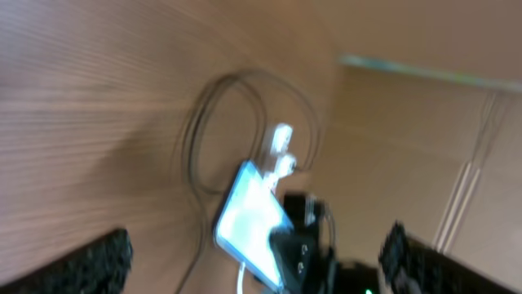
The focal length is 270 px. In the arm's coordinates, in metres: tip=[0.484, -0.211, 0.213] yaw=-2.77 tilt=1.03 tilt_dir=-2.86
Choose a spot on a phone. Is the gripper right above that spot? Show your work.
Phone: at (253, 215)
Going straight down, the gripper lands at: (3, 112)
Gap right in the picture ≈ 0.094 m
Gap up in the picture ≈ -0.099 m
Picture right, in the arm's axes = (cos(yaw), sin(yaw)) = (cos(-2.77), sin(-2.77)) = (-0.932, -0.363)
Picture up, in the arm's axes = (-sin(yaw), cos(yaw)) = (0.363, -0.932)
Move = gap right * picture right + gap up * picture up = 0.094 * (-0.932, -0.363) + (-0.099) * (0.363, -0.932) = (-0.124, 0.058) m
Target = tip + move = (0.484, -0.211) + (-0.124, 0.058) = (0.360, -0.153) m
Length of the move = sqrt((-0.124)^2 + 0.058^2) = 0.137 m
Lined up (within 0.02 m)? 0.137 >= 0.02, so no
